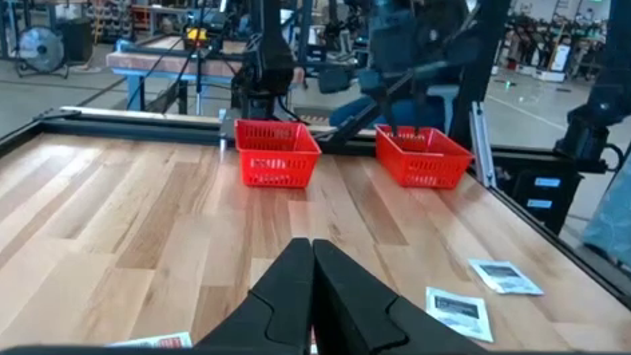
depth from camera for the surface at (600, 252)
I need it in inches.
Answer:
97.7 in
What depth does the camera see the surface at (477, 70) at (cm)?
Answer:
75.7 cm
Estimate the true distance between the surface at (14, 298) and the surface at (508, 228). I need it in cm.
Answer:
55.0 cm
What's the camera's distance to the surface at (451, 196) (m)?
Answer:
0.650 m
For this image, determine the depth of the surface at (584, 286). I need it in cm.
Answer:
45.8 cm
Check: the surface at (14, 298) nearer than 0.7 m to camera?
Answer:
Yes
